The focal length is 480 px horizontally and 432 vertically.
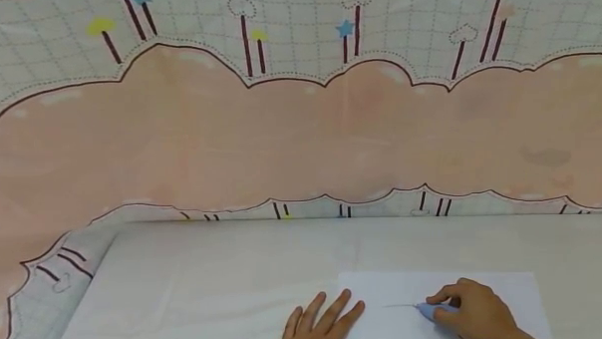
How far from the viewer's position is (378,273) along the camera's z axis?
2.395 ft

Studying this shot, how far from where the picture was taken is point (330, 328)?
2.166 ft

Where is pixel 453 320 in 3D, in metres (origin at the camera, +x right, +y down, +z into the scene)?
(0.195, 0.214, 0.600)

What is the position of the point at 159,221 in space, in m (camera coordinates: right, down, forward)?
(-0.227, 0.094, 0.859)

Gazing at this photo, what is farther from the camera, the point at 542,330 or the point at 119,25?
the point at 542,330

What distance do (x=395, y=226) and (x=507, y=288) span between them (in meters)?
0.21

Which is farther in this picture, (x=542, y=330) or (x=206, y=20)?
(x=542, y=330)

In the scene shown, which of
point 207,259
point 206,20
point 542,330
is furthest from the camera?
point 207,259

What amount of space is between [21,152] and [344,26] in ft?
1.29

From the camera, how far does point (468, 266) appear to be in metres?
0.72

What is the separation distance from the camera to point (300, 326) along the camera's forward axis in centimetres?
67.0

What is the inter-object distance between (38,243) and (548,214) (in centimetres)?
75.2

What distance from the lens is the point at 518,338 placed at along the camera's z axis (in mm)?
522

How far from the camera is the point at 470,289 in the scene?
0.59 meters

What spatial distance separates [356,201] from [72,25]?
0.46m

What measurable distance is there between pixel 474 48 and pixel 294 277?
1.499 feet

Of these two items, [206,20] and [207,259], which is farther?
[207,259]

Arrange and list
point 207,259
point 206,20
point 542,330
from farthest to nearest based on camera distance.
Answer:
point 207,259 > point 542,330 > point 206,20

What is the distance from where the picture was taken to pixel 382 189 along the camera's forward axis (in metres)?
0.74

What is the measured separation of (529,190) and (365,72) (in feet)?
1.23

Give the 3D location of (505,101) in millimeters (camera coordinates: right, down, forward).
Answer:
(255, -94, 561)

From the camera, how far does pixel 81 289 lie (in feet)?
2.57

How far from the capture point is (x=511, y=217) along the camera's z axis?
763 millimetres
